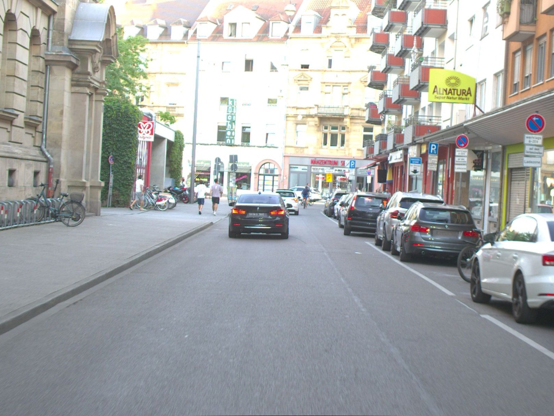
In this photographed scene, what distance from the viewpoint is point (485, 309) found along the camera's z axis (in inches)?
644

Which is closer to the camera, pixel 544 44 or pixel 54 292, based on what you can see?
pixel 54 292

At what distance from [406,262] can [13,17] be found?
12.9m

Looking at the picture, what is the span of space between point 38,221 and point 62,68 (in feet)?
26.2

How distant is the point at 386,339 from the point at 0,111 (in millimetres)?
21039

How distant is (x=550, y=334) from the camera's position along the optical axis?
13.7 meters

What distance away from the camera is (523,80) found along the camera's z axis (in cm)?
4108

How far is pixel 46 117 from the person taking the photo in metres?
36.0

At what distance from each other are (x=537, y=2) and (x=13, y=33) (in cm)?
1627

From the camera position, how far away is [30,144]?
34111mm

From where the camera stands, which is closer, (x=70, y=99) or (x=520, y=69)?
(x=70, y=99)

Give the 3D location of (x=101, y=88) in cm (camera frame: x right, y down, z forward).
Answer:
(-583, -395, 3945)

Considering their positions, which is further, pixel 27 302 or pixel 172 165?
pixel 172 165

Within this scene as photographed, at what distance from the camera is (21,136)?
3367cm

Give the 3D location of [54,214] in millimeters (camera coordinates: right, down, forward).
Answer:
(-6190, 164, 33005)

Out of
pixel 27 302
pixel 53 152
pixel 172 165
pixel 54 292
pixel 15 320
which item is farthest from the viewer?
pixel 172 165

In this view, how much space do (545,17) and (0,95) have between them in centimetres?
1712

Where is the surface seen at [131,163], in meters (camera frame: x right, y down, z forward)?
(-7.38, -2.26, 60.31)

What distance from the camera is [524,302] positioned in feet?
50.1

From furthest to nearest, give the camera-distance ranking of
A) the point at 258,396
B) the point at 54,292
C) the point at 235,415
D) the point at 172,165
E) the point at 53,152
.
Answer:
1. the point at 172,165
2. the point at 53,152
3. the point at 54,292
4. the point at 258,396
5. the point at 235,415

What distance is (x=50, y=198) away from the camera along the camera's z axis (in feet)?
108

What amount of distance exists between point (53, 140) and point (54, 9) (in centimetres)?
416

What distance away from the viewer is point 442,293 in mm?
18452
